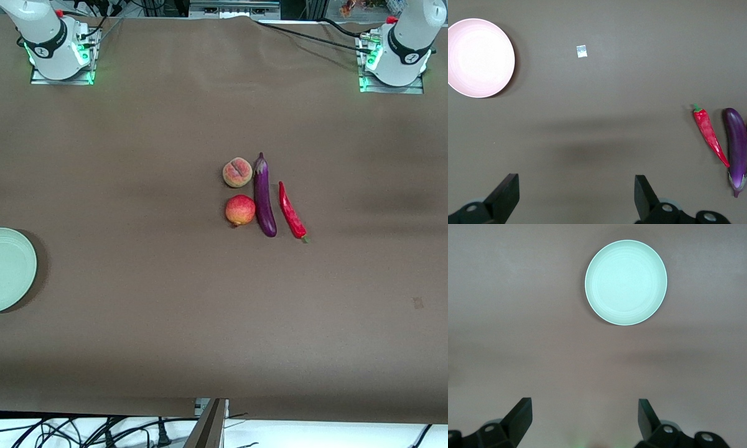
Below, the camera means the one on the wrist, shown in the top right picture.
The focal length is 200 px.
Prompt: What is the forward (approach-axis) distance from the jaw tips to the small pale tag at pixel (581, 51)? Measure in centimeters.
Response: Around 36.7 cm.

